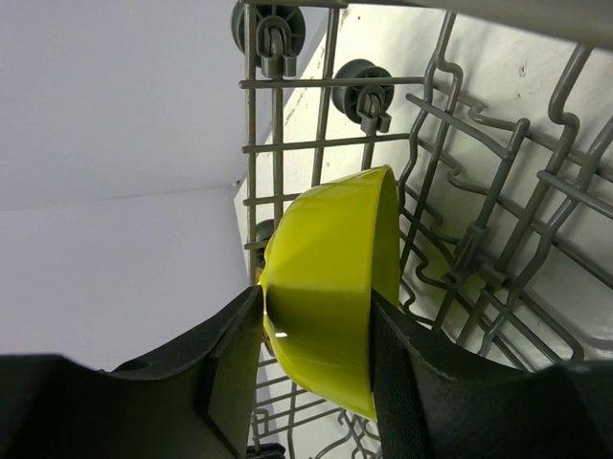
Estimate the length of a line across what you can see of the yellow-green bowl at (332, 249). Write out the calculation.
Real size ≈ 8.1 cm
Edge pixels: (329, 183), (329, 400)
Size in the image = 400 - 183 = 217 px
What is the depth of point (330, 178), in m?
0.318
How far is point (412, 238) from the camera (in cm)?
20.7
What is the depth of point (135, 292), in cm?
81.1
